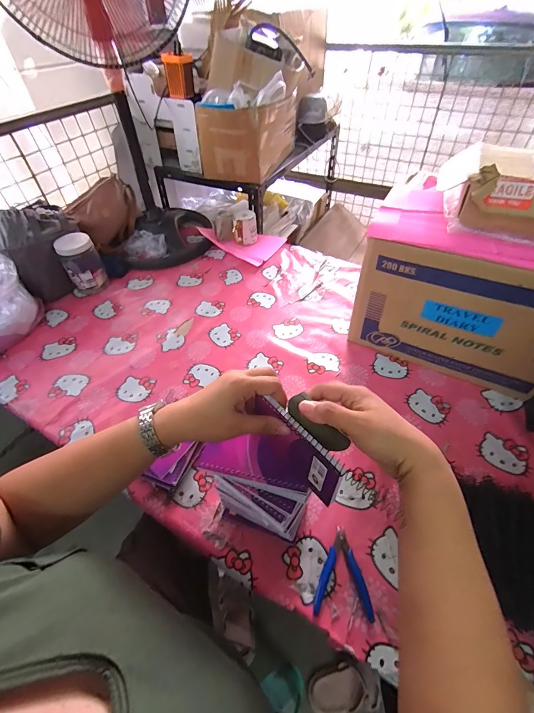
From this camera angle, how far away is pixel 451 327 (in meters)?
0.66

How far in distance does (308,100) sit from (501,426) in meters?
1.42

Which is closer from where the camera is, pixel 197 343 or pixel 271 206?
pixel 197 343

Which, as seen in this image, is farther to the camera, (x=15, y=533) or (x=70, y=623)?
(x=15, y=533)

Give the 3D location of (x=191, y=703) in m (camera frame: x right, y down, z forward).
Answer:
(-0.049, 0.224, 0.209)

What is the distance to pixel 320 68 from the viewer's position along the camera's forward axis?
1411 mm

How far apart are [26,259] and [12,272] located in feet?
0.26

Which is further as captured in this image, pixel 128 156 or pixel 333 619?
pixel 128 156

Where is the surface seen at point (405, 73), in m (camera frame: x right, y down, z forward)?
(0.581, -1.187, 1.354)

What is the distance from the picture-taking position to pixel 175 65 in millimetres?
1008

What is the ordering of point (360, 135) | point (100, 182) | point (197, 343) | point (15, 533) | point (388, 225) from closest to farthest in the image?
point (15, 533)
point (388, 225)
point (197, 343)
point (100, 182)
point (360, 135)

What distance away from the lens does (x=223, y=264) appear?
42.44 inches

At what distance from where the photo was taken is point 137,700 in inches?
7.74

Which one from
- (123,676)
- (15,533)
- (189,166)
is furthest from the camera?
(189,166)

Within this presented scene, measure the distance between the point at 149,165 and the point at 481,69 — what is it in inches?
52.79

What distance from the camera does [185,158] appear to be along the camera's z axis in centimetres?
116.6

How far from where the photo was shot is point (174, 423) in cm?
33.2

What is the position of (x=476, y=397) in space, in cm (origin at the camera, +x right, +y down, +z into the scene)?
(45.2, 8.8, 69.9)

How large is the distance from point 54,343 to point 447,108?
1.75 metres

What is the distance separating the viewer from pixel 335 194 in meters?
1.81

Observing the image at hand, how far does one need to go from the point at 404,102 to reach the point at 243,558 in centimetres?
182.1

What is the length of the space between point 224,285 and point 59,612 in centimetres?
88.4

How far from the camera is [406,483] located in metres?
0.29
